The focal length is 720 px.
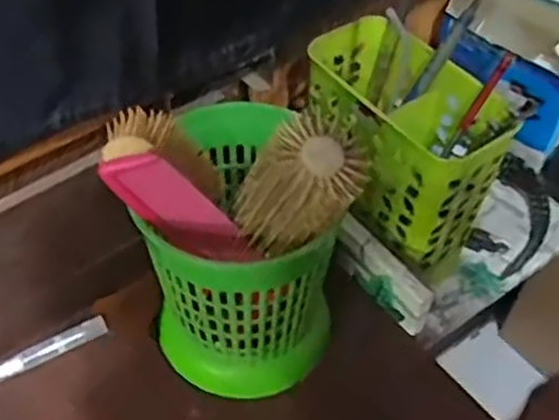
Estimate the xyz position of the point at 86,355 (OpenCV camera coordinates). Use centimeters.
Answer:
(-13.3, 10.0, 48.3)

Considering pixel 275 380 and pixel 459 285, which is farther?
pixel 459 285

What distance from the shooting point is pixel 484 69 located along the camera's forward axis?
0.64 m

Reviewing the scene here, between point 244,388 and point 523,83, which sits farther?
point 523,83

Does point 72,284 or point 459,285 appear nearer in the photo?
point 72,284

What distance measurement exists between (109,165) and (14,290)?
0.17 metres

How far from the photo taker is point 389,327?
50.8 cm

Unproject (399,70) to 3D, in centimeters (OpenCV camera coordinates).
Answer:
(8.8, -10.4, 54.4)

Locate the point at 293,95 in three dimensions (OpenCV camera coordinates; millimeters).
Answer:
(11, -94, 592)

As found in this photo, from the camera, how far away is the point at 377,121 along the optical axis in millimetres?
470

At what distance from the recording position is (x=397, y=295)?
491mm

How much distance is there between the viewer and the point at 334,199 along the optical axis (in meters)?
0.34

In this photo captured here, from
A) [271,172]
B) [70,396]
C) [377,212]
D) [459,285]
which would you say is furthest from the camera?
[459,285]

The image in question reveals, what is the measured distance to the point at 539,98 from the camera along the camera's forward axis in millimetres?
600

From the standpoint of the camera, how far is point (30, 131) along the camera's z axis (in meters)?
0.34

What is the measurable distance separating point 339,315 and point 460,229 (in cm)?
10.5

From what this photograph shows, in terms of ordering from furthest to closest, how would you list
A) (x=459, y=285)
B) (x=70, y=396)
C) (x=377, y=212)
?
(x=459, y=285) > (x=377, y=212) > (x=70, y=396)

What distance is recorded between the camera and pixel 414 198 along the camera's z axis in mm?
480

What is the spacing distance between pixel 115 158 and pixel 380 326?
0.25 metres

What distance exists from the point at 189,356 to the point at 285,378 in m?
0.07

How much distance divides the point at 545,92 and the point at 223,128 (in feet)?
0.93

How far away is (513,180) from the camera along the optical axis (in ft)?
2.07

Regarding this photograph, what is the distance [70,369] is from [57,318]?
0.141 ft
